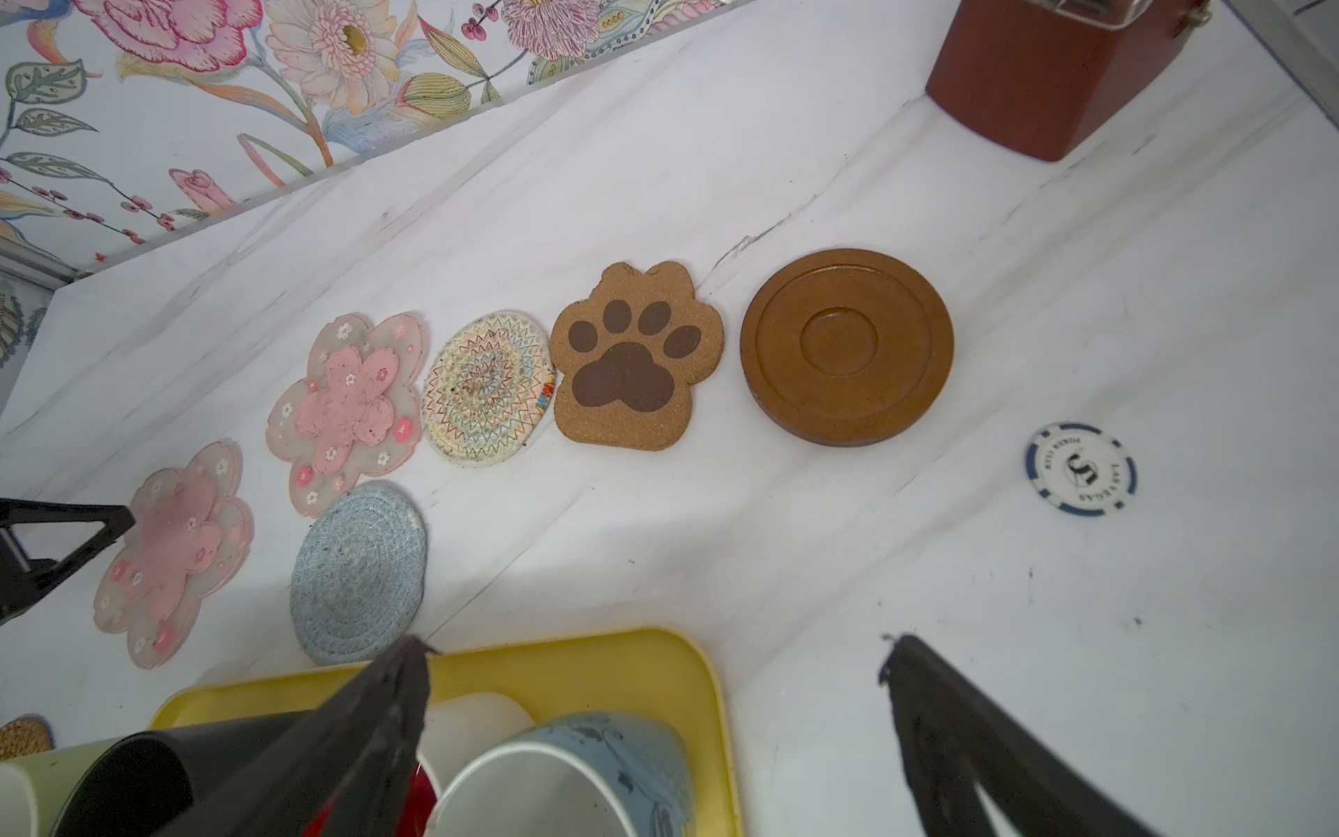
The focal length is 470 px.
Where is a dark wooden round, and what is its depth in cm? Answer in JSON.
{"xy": [846, 347], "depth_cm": 25.8}
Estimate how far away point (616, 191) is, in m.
0.357
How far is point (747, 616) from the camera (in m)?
0.235
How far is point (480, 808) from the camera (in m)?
0.165
